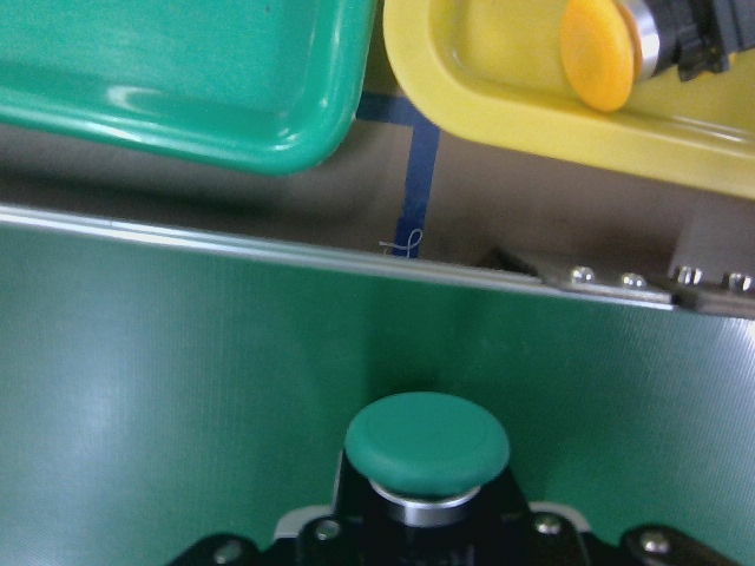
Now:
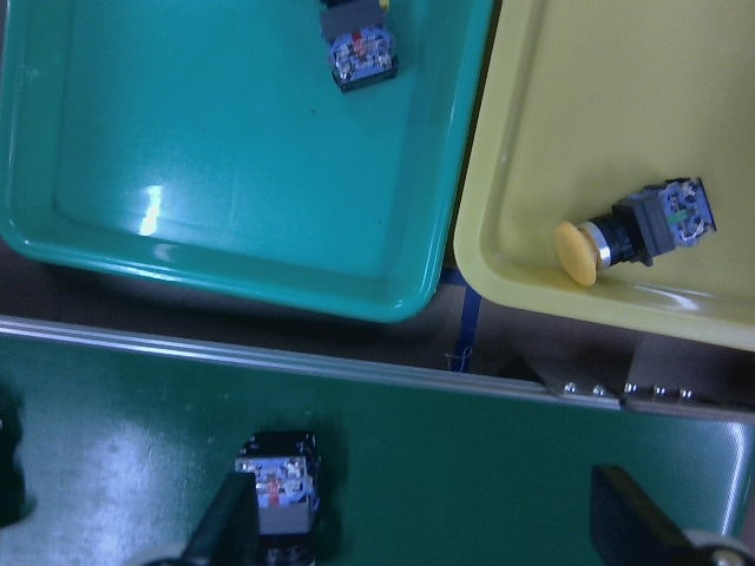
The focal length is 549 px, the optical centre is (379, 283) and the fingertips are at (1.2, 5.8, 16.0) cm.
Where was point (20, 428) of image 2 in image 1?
out of view
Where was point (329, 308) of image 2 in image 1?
[173, 145]
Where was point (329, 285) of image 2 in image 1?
[179, 113]
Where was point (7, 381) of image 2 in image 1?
out of view
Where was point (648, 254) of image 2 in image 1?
[722, 47]
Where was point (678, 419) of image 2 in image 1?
out of view
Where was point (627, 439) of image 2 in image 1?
[682, 362]
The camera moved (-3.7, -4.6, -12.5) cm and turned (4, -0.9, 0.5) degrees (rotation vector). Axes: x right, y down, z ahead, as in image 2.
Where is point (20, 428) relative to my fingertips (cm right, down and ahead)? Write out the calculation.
Match in image 1: out of view, so can't triangulate
Depth: about 27.2 cm
Right of the camera: about -17.9 cm
Down from the camera: about 7.3 cm
Offset = (right, down, depth) - fingertips = (-17.9, 7.3, 27.2) - (1.2, 5.8, 16.0) = (-19.1, 1.5, 11.2) cm
Would closing now pinch that exact spot? no
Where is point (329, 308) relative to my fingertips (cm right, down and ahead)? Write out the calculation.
Match in image 1: (173, 145)
Lens distortion: small
Corrected for the turn = (173, 145) rotated by (-4, 0.9, -0.5) degrees = (185, 187)
Disparity in x = 185 - 329 = -144 px
Pixels from centre = 185 - 379 = -194 px
Depth = (focal length * move right - pixels from centre * move ahead) / disparity = (549 * (-3.7) - (-194) * (-12.5)) / (-144) = (-2031.3 - 2425) / (-144) = -4456.3 / (-144) = 30.9 cm
Right of the camera = (x - centre x) * depth / focal length = (329 - 379) * 30.9 / 549 = -2.8 cm
Down from the camera = (y - centre y) * depth / focal length = (308 - 283) * 30.9 / 549 = 1.4 cm
Offset = (right, down, depth) - fingertips = (-2.8, 1.4, 30.9) - (1.2, 5.8, 16.0) = (-4.0, -4.4, 14.9) cm
Would closing now pinch that exact spot? no
